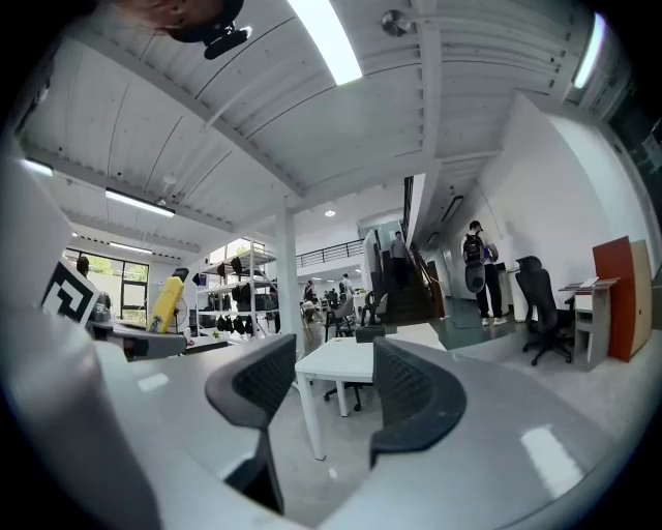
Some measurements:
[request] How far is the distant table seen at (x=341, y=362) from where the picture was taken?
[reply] 73.9 cm
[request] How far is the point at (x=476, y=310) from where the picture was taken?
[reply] 268.2 cm
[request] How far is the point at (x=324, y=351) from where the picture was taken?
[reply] 94.7 cm
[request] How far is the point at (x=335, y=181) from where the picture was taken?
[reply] 219.1 cm
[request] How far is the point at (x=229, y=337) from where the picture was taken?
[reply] 180.7 cm
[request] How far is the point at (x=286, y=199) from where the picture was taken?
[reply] 252.1 cm
